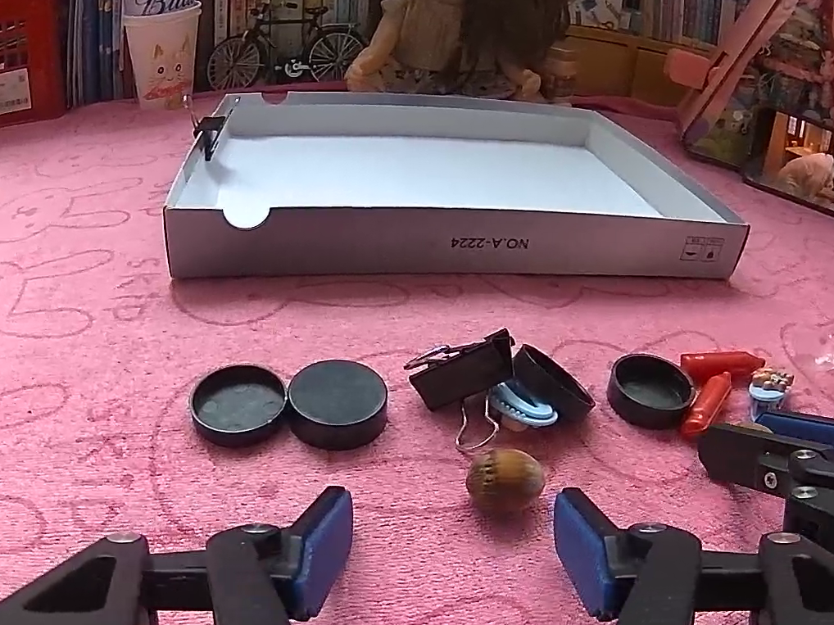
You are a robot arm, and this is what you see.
The vector from the paper cup seen at 163,41 to the black lid seen at 336,400 has a length of 0.453 meters.
Of the paper cup seen at 163,41 and the black lid seen at 336,400, the one farther from the camera is the paper cup.
The estimated width of the black lid seen at 336,400 is 0.032 meters.
